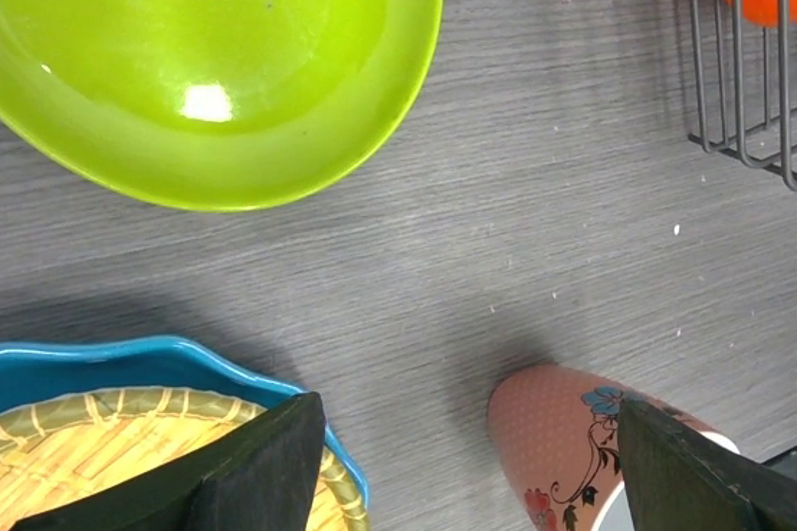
If you stood behind the camera looking the way it points, which hand would be on the side of the pink floral mug: left or right? right
When adding a border on one side to centre the lime-green plate located at column 210, row 94, which side is left without a border, right or left? right
